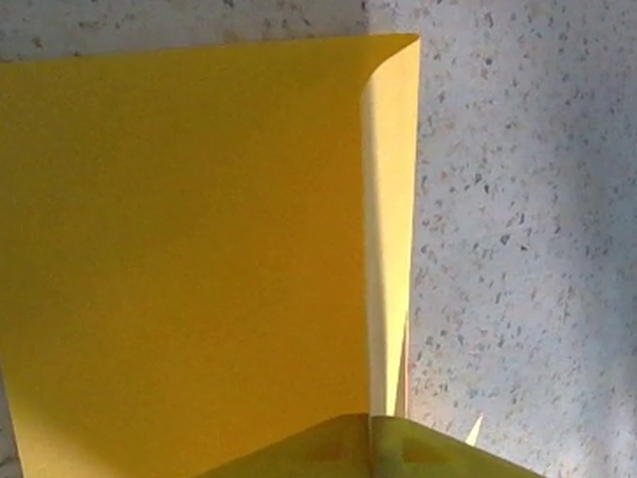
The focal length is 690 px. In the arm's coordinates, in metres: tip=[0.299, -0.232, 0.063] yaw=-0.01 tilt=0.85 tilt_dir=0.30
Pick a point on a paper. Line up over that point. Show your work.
Paper: at (179, 211)
Spot straight below the gripper: (176, 345)
Error right in the image: about 0.002 m
Error up in the image: about 0.025 m
Image right, in the arm's axes = (cos(yaw), sin(yaw)) = (cos(-0.01), sin(-0.01)) = (1.000, -0.010)
Image up, in the arm's axes = (-sin(yaw), cos(yaw)) = (0.010, 1.000)
Move = error right * image right + error up * image up = 0.002 * (1.000, -0.010) + 0.025 * (0.010, 1.000) = (0.002, 0.025) m
New position = tip + move = (0.299, -0.232) + (0.002, 0.025) = (0.301, -0.207) m
Distance to move = sqrt(0.002^2 + 0.025^2) = 0.025 m
Lined up before the move (within 0.02 m)? 0.025 >= 0.02, so no
